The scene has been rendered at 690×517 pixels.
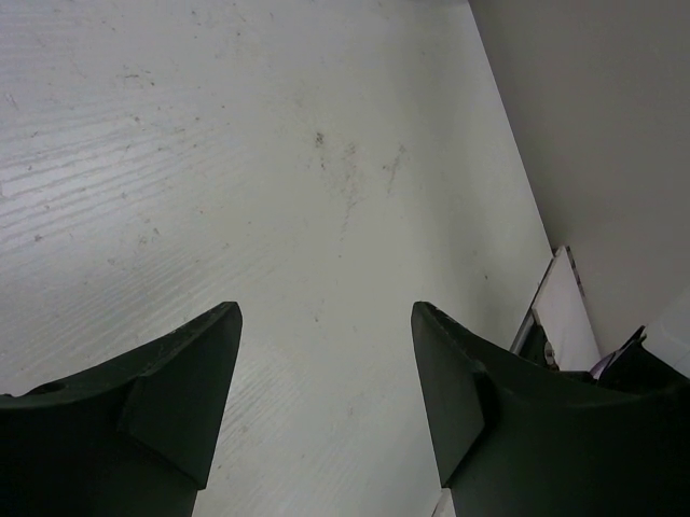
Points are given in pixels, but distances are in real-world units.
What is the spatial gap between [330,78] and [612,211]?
0.491 metres

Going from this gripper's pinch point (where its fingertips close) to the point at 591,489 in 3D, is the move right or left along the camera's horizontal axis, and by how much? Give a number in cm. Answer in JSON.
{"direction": "right", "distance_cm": 3.5}

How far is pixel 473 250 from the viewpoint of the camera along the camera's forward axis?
416 millimetres

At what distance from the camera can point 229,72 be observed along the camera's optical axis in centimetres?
22.7

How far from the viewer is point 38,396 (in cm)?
6.7

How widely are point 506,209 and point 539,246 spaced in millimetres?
106

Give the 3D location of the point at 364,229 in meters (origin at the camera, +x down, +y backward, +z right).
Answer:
(-0.024, -0.293, 0.019)

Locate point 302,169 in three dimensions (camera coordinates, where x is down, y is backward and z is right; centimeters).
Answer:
(-5.8, -25.7, -2.1)

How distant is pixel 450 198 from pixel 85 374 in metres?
0.358

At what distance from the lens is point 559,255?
1.987 ft

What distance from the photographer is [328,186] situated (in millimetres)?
273

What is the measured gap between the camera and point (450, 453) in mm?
99

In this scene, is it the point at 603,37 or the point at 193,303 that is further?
the point at 603,37

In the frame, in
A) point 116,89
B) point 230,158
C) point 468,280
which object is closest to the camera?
point 116,89

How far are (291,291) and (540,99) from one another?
0.511 metres

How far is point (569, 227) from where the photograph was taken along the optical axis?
2.049ft

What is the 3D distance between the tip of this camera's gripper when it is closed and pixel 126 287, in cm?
8.5

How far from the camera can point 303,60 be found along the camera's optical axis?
0.273 metres

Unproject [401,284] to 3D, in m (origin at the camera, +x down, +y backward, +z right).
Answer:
(0.015, -0.316, 0.048)

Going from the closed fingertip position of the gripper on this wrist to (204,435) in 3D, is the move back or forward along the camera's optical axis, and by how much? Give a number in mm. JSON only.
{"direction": "back", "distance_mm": 37}

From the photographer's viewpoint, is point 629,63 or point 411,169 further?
point 629,63

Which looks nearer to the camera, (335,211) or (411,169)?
(335,211)

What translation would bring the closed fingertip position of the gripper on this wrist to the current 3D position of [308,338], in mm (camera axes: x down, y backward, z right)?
(26, -91, -11)

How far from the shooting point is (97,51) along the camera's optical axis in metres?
0.177

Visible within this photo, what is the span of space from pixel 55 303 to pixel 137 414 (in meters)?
0.103

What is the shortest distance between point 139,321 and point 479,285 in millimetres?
325

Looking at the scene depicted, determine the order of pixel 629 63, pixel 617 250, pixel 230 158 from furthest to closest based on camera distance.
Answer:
pixel 617 250 → pixel 629 63 → pixel 230 158
